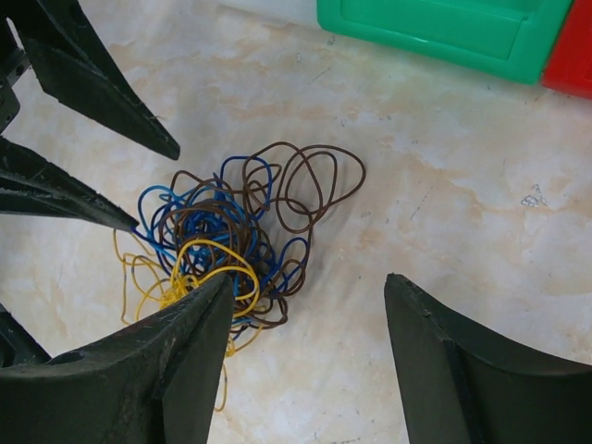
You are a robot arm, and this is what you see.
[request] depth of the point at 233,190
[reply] The camera is 27.5 centimetres from the point at 233,190.
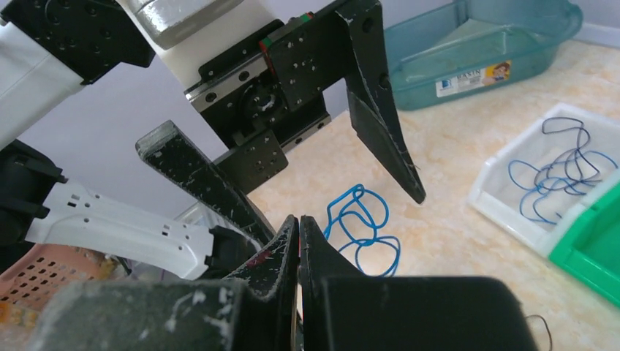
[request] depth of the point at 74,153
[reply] The camera is 58.7 centimetres from the point at 74,153.
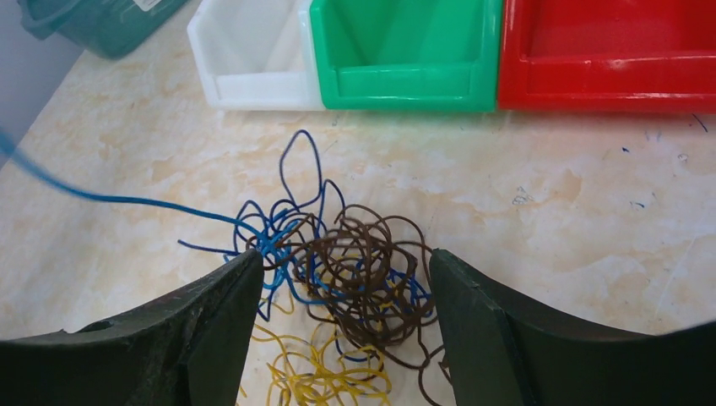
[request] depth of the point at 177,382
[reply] The camera is 7.7 centimetres from the point at 177,382.
